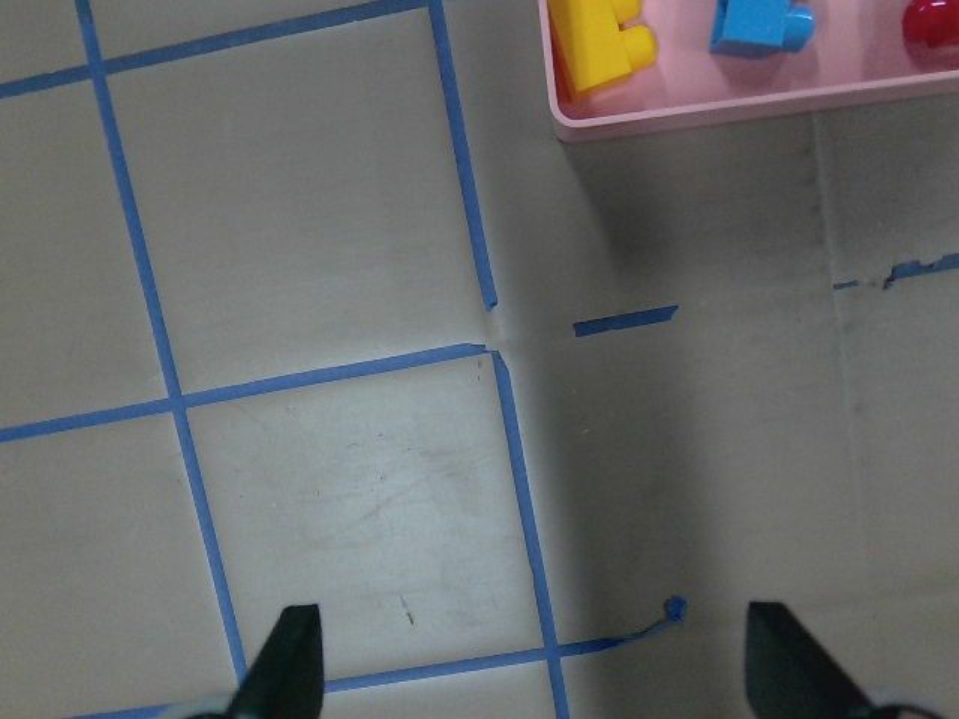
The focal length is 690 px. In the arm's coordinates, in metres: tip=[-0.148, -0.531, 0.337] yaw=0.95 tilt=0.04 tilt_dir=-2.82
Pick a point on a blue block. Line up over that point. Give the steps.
Blue block: pixel (751, 29)
Where the gripper would land: (519, 398)
Error right in the picture ~ 0.148 m
Error up in the picture ~ 0.234 m
Picture right, in the arm's axes = (cos(yaw), sin(yaw)) = (cos(0.95), sin(0.95)) = (0.582, 0.813)
Picture up, in the arm's axes = (-sin(yaw), cos(yaw)) = (-0.813, 0.582)
Move = error right * picture right + error up * picture up = 0.148 * (0.582, 0.813) + 0.234 * (-0.813, 0.582) = (-0.104, 0.257) m
New position = tip + move = (-0.148, -0.531) + (-0.104, 0.257) = (-0.252, -0.274) m
Distance to move = sqrt((-0.104)**2 + 0.257**2) = 0.277 m
Lined up already (within 0.02 m)? 0.277 >= 0.02, so no
